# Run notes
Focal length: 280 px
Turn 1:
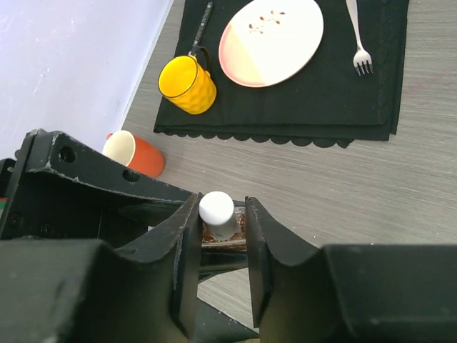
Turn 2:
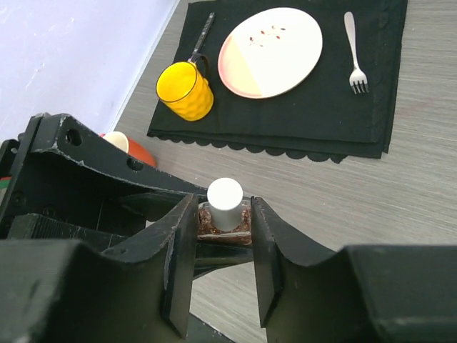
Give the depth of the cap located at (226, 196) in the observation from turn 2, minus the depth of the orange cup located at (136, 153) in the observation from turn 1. -38 centimeters
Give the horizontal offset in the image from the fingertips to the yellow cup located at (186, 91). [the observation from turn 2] 8 centimeters left
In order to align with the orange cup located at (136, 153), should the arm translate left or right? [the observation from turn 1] Left
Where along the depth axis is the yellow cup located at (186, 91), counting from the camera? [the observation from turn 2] Around 52 centimeters
